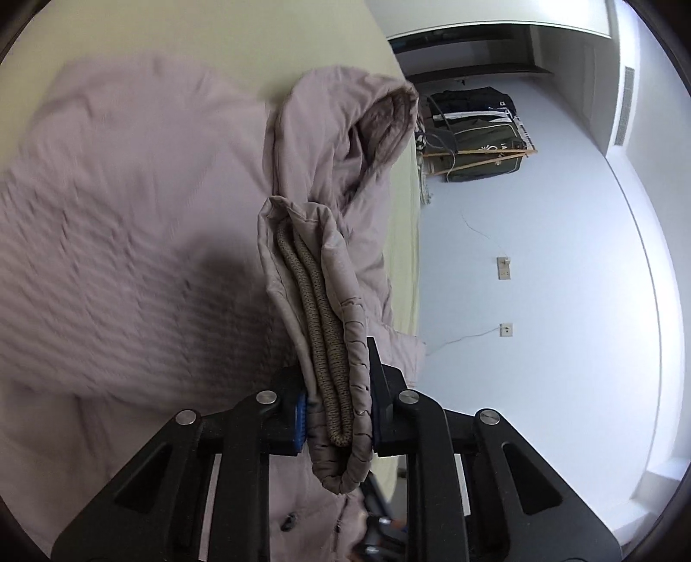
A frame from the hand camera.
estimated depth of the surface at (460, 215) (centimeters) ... 203.7
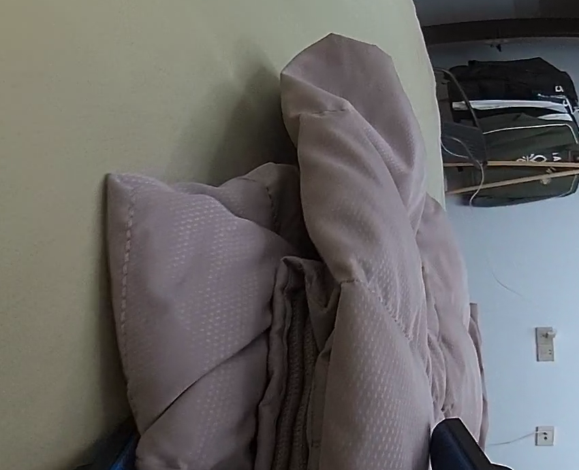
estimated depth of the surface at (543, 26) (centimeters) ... 307.4
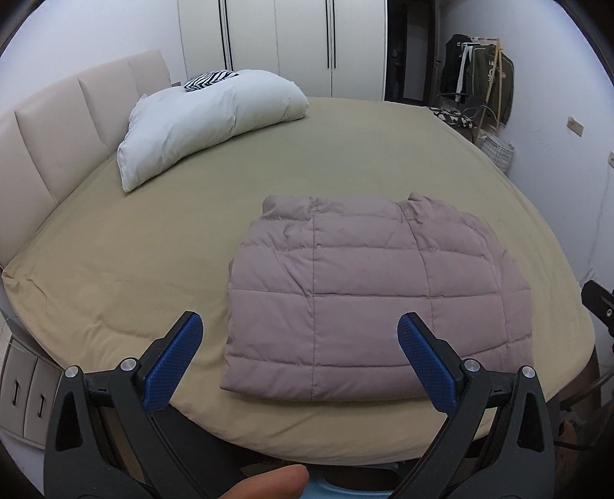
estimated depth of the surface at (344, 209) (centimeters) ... 37.2
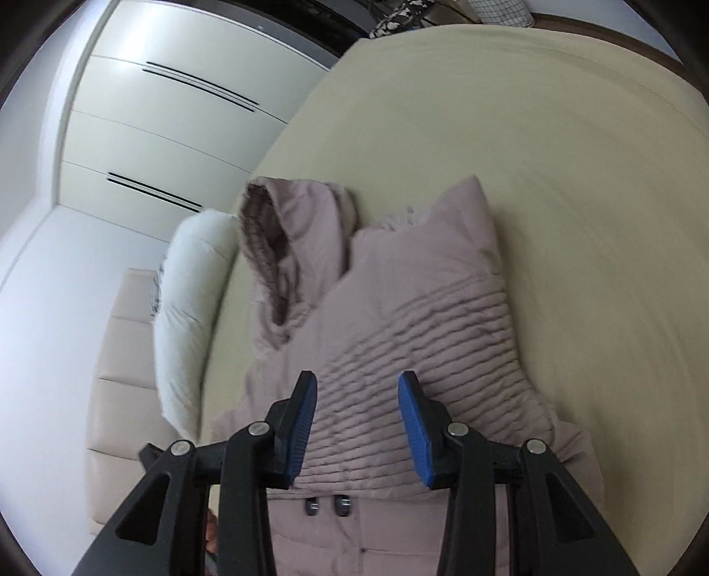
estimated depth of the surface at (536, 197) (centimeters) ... 14.9
